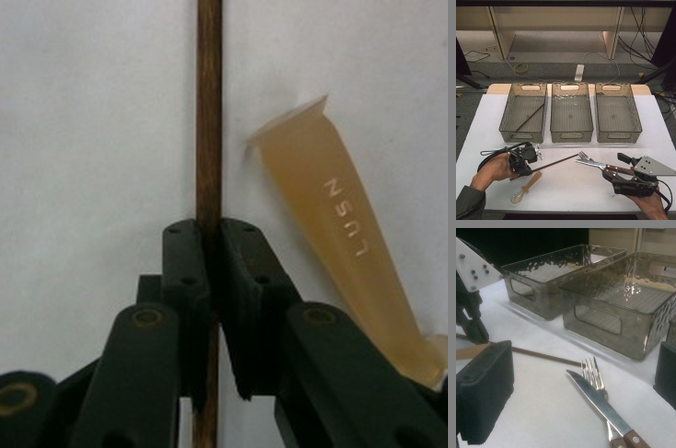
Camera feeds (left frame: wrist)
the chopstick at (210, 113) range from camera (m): 0.103
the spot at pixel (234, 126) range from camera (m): 0.105
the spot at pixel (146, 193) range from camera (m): 0.106
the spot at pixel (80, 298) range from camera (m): 0.109
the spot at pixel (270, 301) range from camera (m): 0.072
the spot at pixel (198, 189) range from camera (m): 0.105
